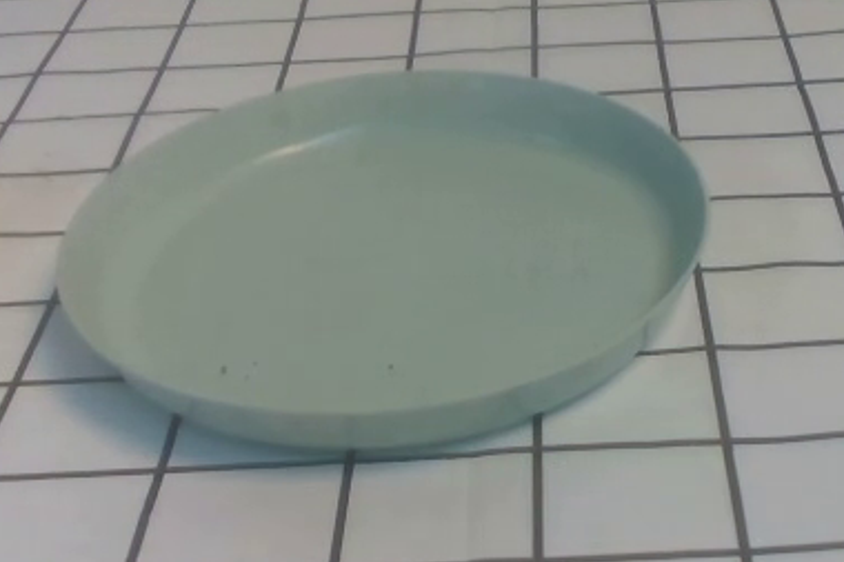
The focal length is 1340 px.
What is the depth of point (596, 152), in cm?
46.3
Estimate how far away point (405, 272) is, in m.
0.421
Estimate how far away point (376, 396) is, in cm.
37.5
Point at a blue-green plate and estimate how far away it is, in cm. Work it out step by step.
Pixel: (380, 243)
Endpoints: (59, 294), (704, 235)
Apparent span = sqrt((704 - 59)^2 + (294 - 235)^2) = 648 px
Physical span ≈ 19.0 cm
Distance from the camera = focal length * physical span / apparent span = 1340 * 19.0 / 648 = 39.3 cm
